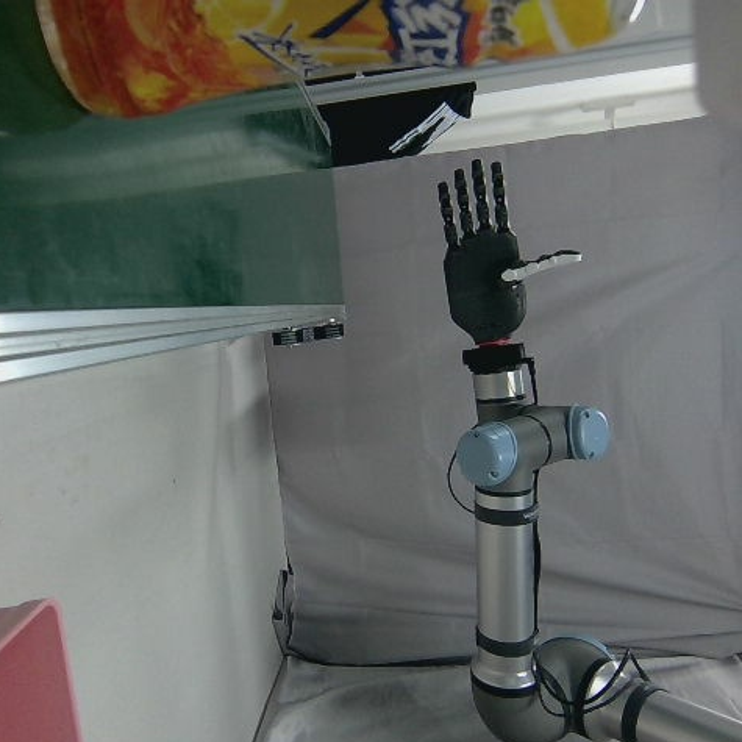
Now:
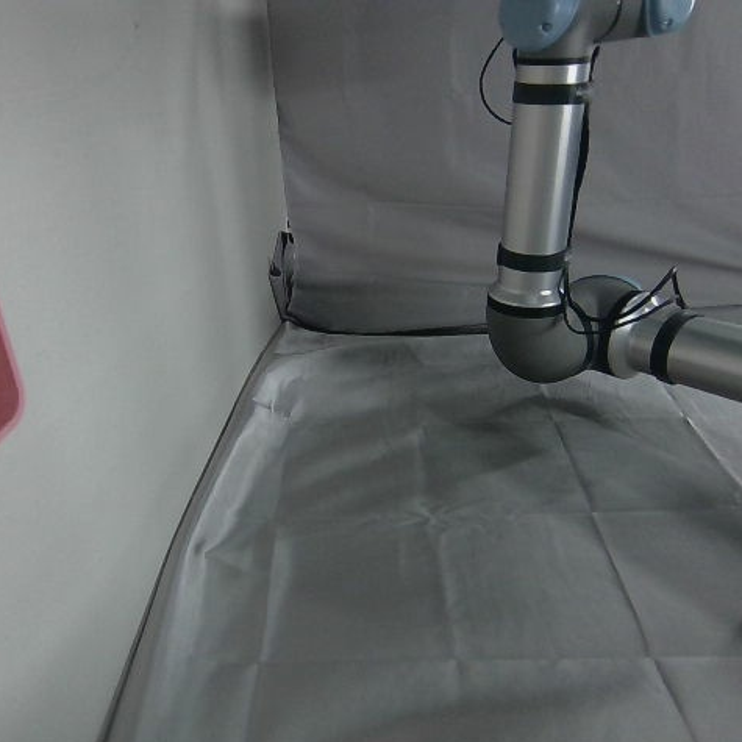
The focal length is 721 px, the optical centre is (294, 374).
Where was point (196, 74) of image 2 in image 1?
[215, 484]
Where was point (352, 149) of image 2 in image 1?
[343, 496]
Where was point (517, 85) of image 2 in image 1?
[477, 505]
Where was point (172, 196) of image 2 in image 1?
[197, 602]
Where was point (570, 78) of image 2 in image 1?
[519, 506]
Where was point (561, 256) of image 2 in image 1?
[531, 642]
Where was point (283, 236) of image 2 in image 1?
[283, 574]
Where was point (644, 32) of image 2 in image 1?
[573, 457]
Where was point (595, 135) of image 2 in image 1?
[551, 488]
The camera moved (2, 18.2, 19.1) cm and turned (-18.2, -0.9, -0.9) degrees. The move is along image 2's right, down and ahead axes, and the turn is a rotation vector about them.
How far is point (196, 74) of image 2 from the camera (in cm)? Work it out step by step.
In image 1: (215, 484)
Lens distortion: small
Corrected for the turn = (215, 484) rotated by (18.2, 0.9, 0.9) degrees = (226, 252)
Shift in y = 252 − 74 = 178 px
Pixels from centre = 252 − 374 = -122 px
Depth = (focal length × move down − pixels from centre × move ahead) / shift = (721 × 18.2 − (-122) × 19.1) / 178 = (13122.2 − (-2330.2)) / 178 = 15452.4 / 178 = 86.8 cm
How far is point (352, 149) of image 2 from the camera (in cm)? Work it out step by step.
In image 1: (343, 496)
Lens distortion: small
Corrected for the turn = (343, 496) rotated by (18.2, 0.9, 0.9) degrees = (354, 266)
Shift in y = 266 − 149 = 117 px
Pixels from centre = 266 − 374 = -108 px
Depth = (focal length × move down − pixels from centre × move ahead) / shift = (721 × 18.2 − (-108) × 19.1) / 117 = (13122.2 − (-2062.8)) / 117 = 15185 / 117 = 129.8 cm
